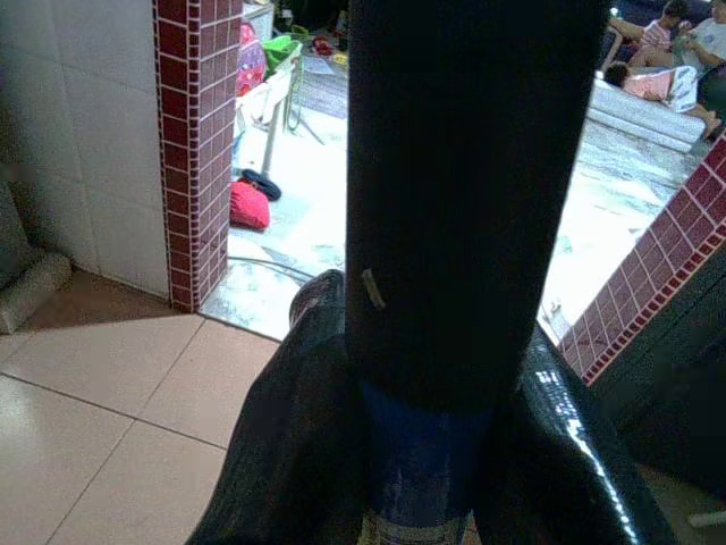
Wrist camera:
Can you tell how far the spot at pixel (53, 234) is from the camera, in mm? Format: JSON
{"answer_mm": 1048}

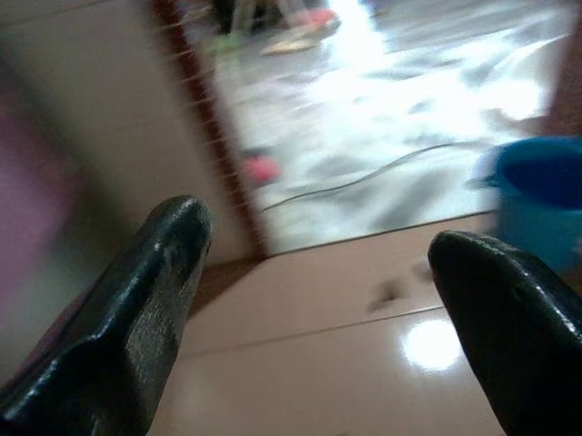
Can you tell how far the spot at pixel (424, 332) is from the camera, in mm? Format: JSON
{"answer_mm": 873}

